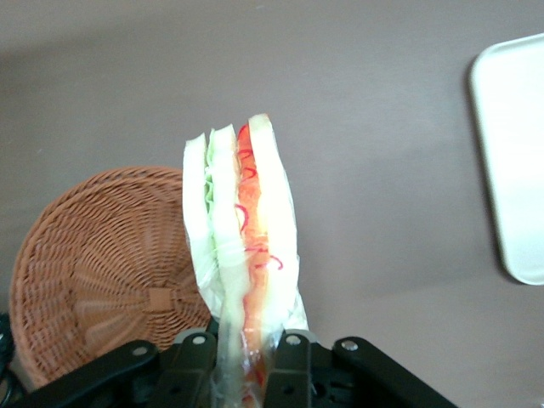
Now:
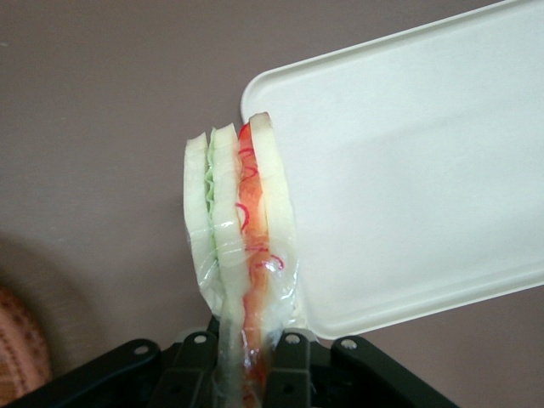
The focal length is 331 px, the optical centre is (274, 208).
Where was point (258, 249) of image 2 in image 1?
moved
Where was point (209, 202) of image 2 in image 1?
moved
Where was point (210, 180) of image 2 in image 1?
moved
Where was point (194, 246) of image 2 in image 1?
moved
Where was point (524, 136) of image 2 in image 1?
out of view
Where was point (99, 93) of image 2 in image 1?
[341, 52]
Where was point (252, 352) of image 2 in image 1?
moved
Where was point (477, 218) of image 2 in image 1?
out of view
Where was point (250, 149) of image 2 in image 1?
moved
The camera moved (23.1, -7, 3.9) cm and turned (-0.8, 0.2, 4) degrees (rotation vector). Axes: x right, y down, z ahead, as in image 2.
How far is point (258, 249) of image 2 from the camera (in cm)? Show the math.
Match in image 1: it moved, so can't triangulate
Estimated depth ≈ 13.4 cm
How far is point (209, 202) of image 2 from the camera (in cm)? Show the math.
Match in image 1: it moved, so can't triangulate
Estimated depth ≈ 14.8 cm
